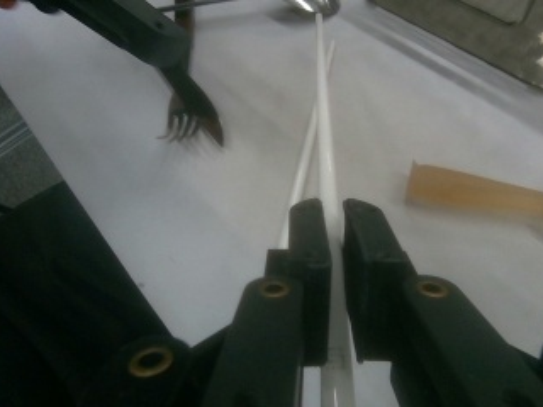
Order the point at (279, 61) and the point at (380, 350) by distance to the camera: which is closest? the point at (380, 350)
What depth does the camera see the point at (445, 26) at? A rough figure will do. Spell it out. twenty-three centimetres
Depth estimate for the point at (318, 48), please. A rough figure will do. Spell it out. twenty-five centimetres
